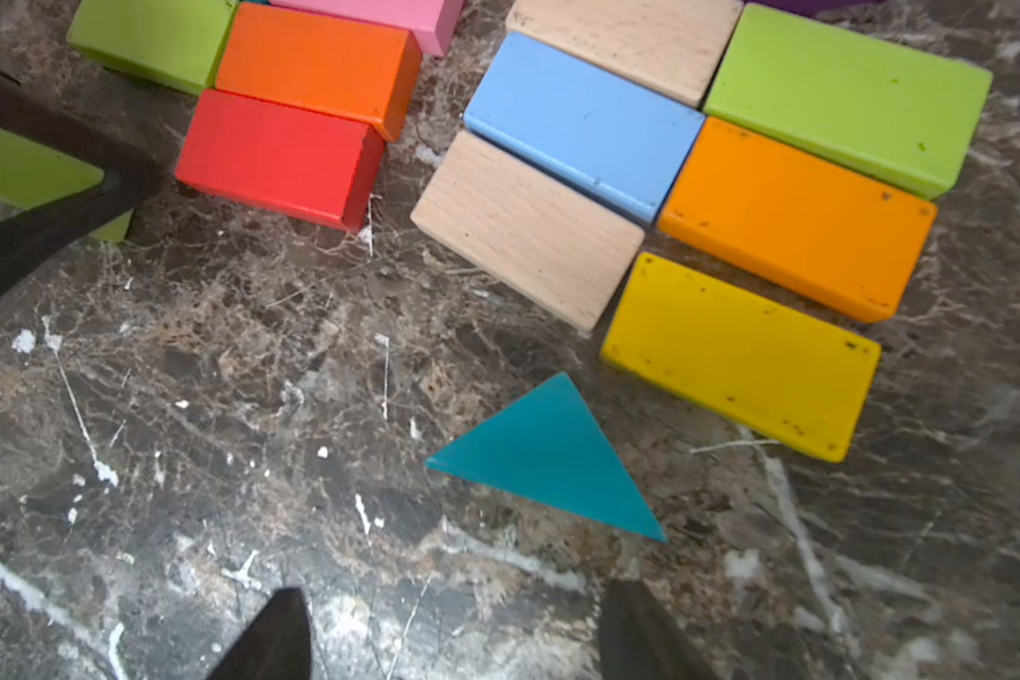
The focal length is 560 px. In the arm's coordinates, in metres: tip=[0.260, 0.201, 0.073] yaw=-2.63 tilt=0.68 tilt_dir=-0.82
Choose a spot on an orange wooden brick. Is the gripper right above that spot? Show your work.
Orange wooden brick: at (779, 211)
Spot straight below the gripper: (505, 535)
Gap right in the picture: about 0.072 m
Gap up in the picture: about 0.079 m
Picture right, in the arm's axes = (cos(yaw), sin(yaw)) = (cos(-2.63), sin(-2.63)) = (-0.872, -0.490)
Picture up, in the arm's axes = (-sin(yaw), cos(yaw)) = (0.490, -0.872)
Move = gap right * picture right + gap up * picture up = 0.072 * (-0.872, -0.490) + 0.079 * (0.490, -0.872) = (-0.024, -0.104) m
Target = tip + move = (0.260, 0.201) + (-0.024, -0.104) = (0.236, 0.097) m
Distance to move = sqrt((-0.024)^2 + (-0.104)^2) = 0.107 m
Lined up (within 0.02 m)? 0.107 >= 0.02, so no
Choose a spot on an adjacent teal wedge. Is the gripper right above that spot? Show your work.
Adjacent teal wedge: at (541, 453)
Spot straight below the gripper: (505, 535)
Gap right in the picture: about 0.012 m
Gap up in the picture: about 0.023 m
Picture right, in the arm's axes = (cos(yaw), sin(yaw)) = (cos(-2.63), sin(-2.63)) = (-0.872, -0.490)
Picture up, in the arm's axes = (-sin(yaw), cos(yaw)) = (0.490, -0.872)
Move = gap right * picture right + gap up * picture up = 0.012 * (-0.872, -0.490) + 0.023 * (0.490, -0.872) = (0.001, -0.026) m
Target = tip + move = (0.260, 0.201) + (0.001, -0.026) = (0.261, 0.175) m
Distance to move = sqrt(0.001^2 + (-0.026)^2) = 0.026 m
Lined up (within 0.02 m)? 0.026 >= 0.02, so no
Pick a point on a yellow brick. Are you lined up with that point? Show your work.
Yellow brick: at (762, 363)
Spot straight below the gripper: (505, 535)
Gap right in the picture: about 0.065 m
Gap up in the picture: about 0.043 m
Picture right, in the arm's axes = (cos(yaw), sin(yaw)) = (cos(-2.63), sin(-2.63)) = (-0.872, -0.490)
Picture up, in the arm's axes = (-sin(yaw), cos(yaw)) = (0.490, -0.872)
Move = gap right * picture right + gap up * picture up = 0.065 * (-0.872, -0.490) + 0.043 * (0.490, -0.872) = (-0.036, -0.069) m
Target = tip + move = (0.260, 0.201) + (-0.036, -0.069) = (0.224, 0.132) m
Distance to move = sqrt((-0.036)^2 + (-0.069)^2) = 0.078 m
Lined up (within 0.02 m)? 0.078 >= 0.02, so no
